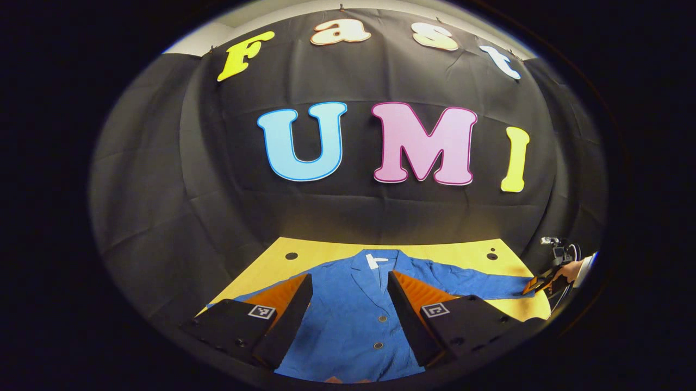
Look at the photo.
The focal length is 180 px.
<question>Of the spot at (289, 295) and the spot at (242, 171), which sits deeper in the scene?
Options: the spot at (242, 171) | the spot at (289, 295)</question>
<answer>the spot at (242, 171)</answer>
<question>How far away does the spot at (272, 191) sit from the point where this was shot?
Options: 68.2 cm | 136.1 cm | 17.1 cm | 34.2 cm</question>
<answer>68.2 cm</answer>
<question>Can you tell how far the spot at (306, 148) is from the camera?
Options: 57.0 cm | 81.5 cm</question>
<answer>57.0 cm</answer>
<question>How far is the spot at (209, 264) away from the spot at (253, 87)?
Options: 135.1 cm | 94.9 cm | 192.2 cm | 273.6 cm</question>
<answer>94.9 cm</answer>
